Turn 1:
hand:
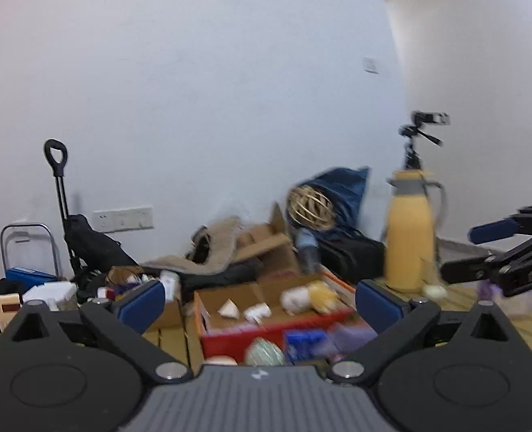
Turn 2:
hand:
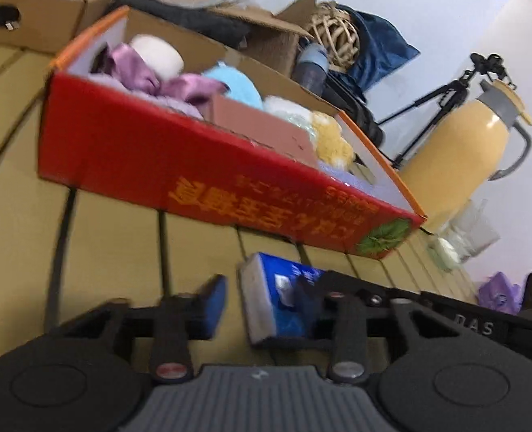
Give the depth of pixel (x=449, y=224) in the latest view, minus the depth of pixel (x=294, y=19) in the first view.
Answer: -0.85 m
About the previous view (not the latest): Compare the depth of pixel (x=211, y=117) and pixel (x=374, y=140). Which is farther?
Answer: pixel (x=374, y=140)
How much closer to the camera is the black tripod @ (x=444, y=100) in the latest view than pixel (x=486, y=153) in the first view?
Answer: 0.94 m
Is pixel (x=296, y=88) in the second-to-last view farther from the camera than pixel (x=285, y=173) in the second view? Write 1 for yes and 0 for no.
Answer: 1
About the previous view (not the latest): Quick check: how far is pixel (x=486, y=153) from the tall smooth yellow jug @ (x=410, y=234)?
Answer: 1.84 m
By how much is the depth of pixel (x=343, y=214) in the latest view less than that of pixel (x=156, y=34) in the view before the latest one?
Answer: 0.87 m
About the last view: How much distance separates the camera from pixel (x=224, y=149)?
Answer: 0.16 m
